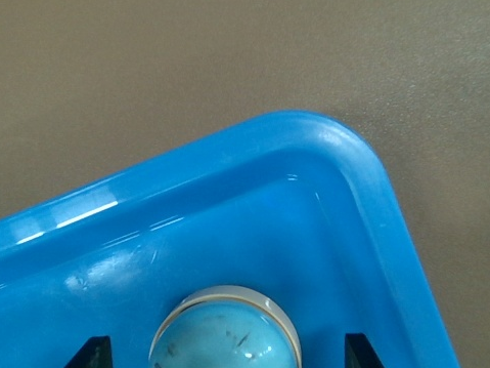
the blue tray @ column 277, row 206 lateral side vs the fingertips = right
Hand cam up/down from the gripper axis for the blue tray = up
the blue tray approach-axis distance ahead of gripper (inches) = 0.5
